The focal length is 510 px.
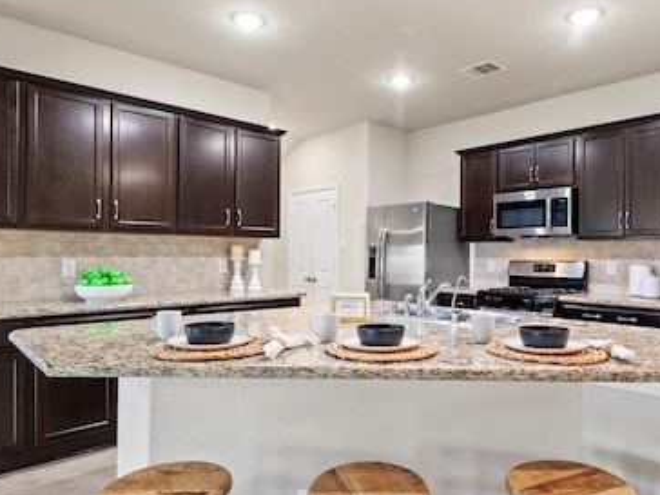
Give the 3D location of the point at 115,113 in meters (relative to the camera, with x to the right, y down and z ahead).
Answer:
(-1.48, -0.93, 3.76)

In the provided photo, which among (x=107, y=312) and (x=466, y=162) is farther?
(x=466, y=162)

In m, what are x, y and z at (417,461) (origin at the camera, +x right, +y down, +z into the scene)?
(0.32, 0.76, 1.79)

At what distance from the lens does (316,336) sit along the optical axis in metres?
1.83

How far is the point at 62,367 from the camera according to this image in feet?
4.70

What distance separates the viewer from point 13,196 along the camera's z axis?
3.33m

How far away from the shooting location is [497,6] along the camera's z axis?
2.96m

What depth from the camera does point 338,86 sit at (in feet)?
15.0

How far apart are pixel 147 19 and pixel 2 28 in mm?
896

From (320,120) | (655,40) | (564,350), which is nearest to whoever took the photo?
(564,350)

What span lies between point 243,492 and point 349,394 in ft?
1.68

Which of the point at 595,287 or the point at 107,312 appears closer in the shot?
the point at 107,312

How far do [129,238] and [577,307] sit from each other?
3.49 m

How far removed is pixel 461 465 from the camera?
1772 mm

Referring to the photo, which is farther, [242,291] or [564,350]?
[242,291]

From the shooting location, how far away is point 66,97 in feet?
11.6

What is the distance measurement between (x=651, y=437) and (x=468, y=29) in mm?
2685

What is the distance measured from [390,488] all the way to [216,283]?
3391 mm

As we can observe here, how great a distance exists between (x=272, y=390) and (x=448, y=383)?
618 millimetres

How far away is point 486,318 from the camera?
1.68 m

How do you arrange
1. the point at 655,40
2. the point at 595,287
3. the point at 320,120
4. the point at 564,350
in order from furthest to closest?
the point at 320,120 > the point at 595,287 > the point at 655,40 > the point at 564,350

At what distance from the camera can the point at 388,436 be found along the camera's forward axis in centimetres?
181

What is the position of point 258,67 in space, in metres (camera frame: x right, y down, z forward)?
(-0.55, -1.42, 4.17)
